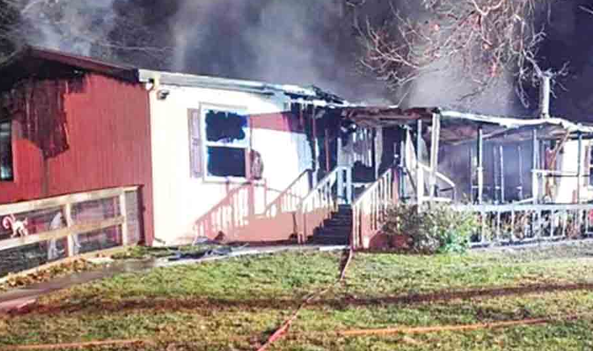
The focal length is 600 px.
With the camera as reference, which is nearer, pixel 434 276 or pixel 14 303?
pixel 14 303

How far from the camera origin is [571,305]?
19.0 feet

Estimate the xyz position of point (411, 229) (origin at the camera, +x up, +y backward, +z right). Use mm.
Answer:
(-920, -10346, 1974)

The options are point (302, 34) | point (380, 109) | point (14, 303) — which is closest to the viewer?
point (14, 303)

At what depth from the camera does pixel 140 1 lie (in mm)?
29570

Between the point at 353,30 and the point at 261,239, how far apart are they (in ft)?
70.9

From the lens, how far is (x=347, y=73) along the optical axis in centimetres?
2993

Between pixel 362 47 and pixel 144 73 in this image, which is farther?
pixel 362 47

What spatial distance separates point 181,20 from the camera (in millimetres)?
31010

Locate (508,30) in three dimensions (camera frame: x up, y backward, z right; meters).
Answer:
(2.01, -8.43, 2.95)

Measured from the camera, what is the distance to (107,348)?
14.9 feet

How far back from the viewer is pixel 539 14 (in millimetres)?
25864

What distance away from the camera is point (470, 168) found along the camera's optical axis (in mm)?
17515

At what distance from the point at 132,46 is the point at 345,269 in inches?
909

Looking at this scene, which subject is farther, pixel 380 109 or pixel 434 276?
pixel 380 109

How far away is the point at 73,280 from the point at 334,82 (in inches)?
892

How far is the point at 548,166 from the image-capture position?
18.3 m

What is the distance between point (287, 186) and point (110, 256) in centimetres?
432

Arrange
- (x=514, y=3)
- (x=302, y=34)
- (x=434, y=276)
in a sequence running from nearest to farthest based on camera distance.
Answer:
(x=434, y=276) → (x=514, y=3) → (x=302, y=34)

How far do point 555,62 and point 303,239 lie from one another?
840 inches

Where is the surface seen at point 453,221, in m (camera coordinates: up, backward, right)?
(-0.79, -10.37, 2.69)

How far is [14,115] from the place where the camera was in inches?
480

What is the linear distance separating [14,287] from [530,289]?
19.2 feet
